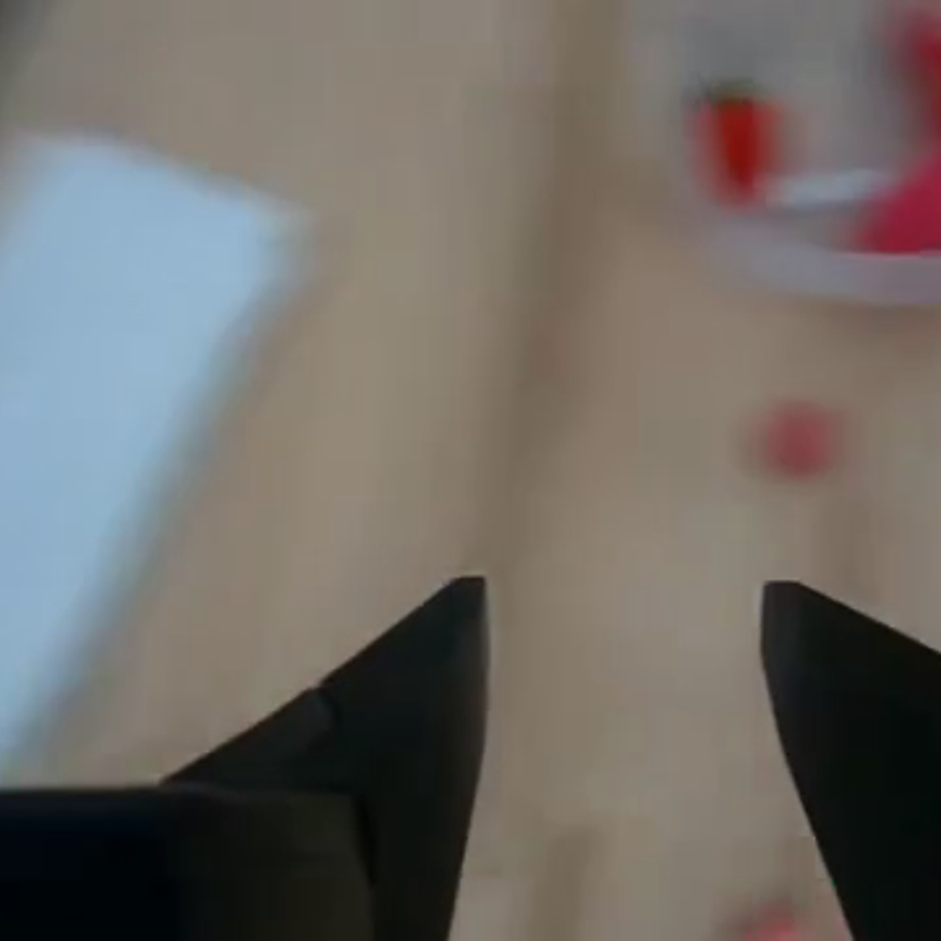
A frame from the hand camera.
The red strawberry at (738, 116) measures 3.3 cm across.
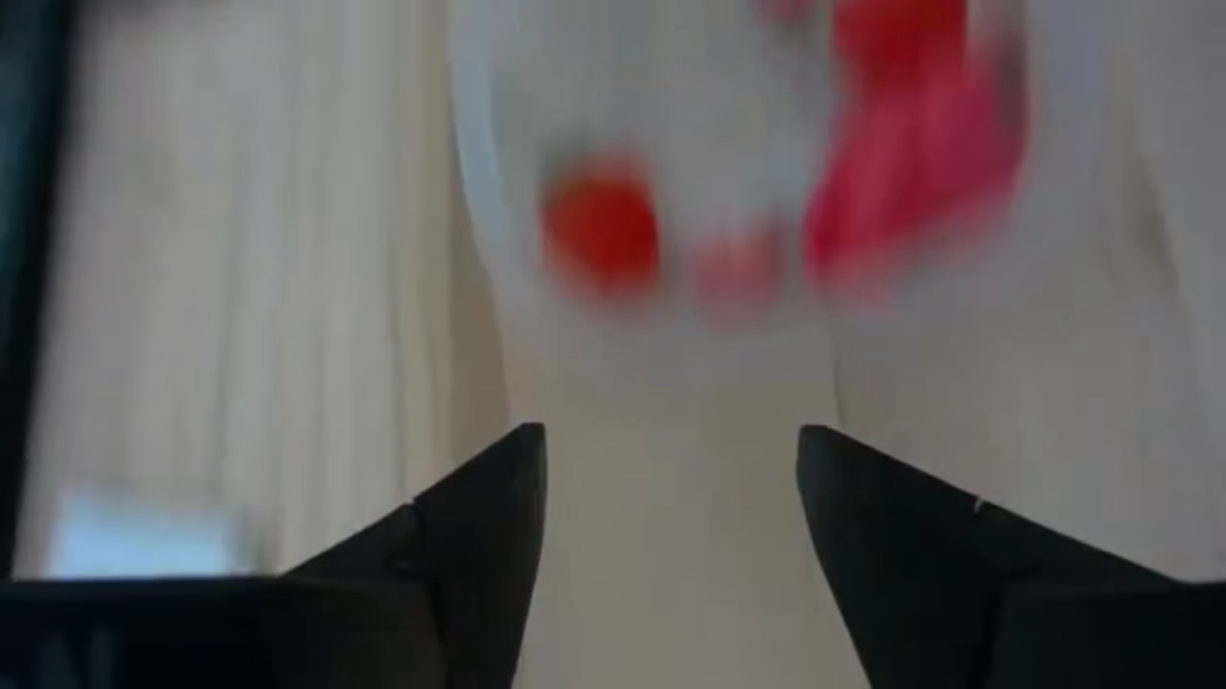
The red cherry at (602, 236) measures 4.4 cm across.
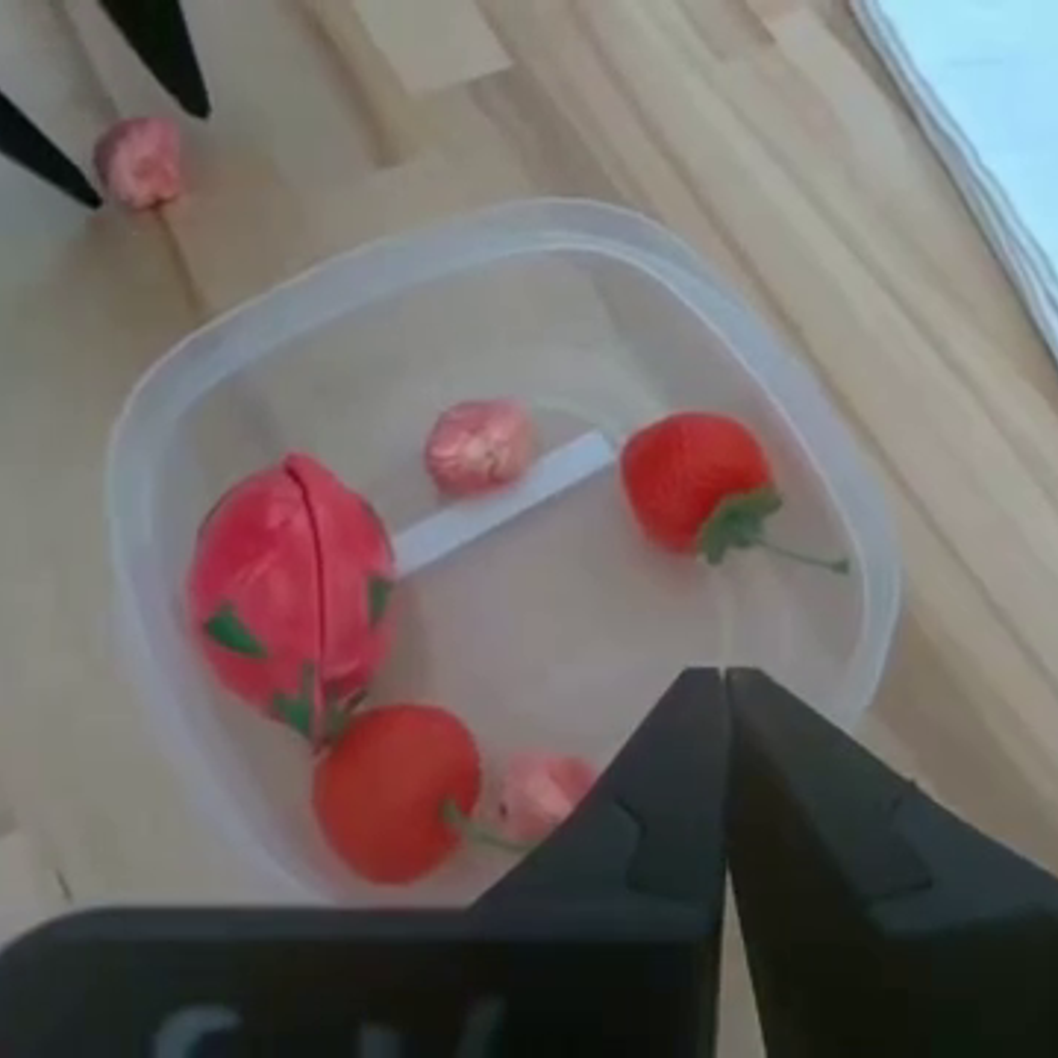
The large red fruit at (398, 774) measures 3.5 cm across.
